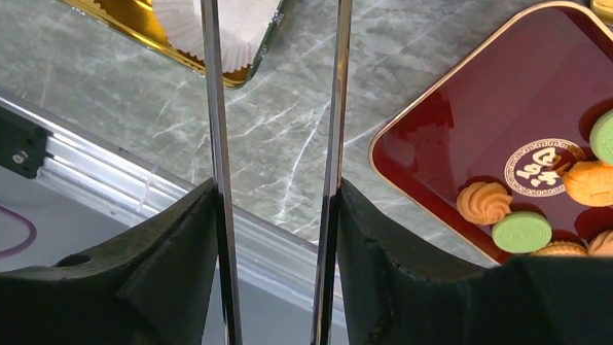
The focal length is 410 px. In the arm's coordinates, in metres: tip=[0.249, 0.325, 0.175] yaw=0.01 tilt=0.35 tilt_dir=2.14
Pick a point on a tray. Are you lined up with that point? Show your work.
Tray: pixel (523, 102)
Going straight down, the gripper lands at: (330, 39)
Offset right in the picture ≈ 0.135 m
Offset up in the picture ≈ -0.035 m
Picture right, in the arm's axes = (cos(yaw), sin(yaw)) = (cos(0.01), sin(0.01)) = (1.000, 0.010)
Picture up, in the arm's axes = (-sin(yaw), cos(yaw)) = (-0.010, 1.000)
Move = offset right × picture right + offset up × picture up = 0.135 × (1.000, 0.010) + (-0.035) × (-0.010, 1.000) = (0.135, -0.034) m
Target = tip + move = (0.249, 0.325) + (0.135, -0.034) = (0.384, 0.291) m
Length of the move = √(0.135² + (-0.034)²) = 0.139 m
Lined up (within 0.02 m)? 0.139 ≥ 0.02, so no
